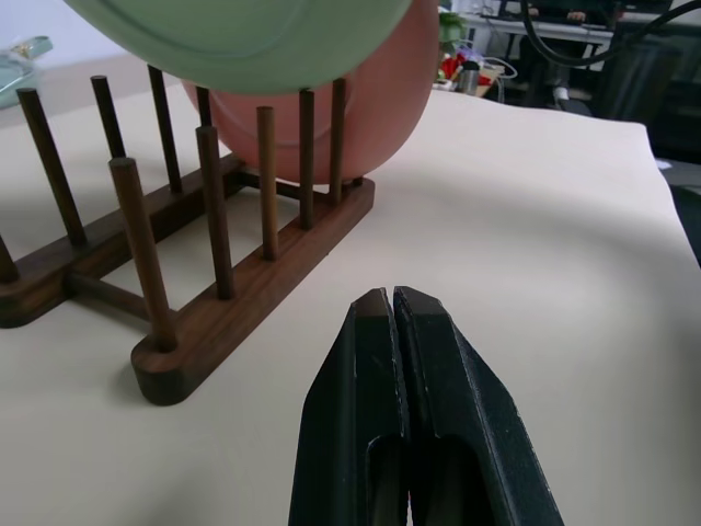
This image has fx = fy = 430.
What's farther from the viewpoint: the point at (440, 217) or the point at (227, 373)? Reply in plain English.

The point at (440, 217) is further.

Which is farther out, the point at (367, 332) or the point at (559, 292)? Reply in plain English.

The more distant is the point at (559, 292).

Work out how far the point at (334, 187) is from the camera's viewpoint. Reply in plain English.

Depth: 27.0 centimeters.

Identify the one closer to the camera: the point at (167, 335) or the point at (611, 313). Reply in plain English.

The point at (167, 335), I think.

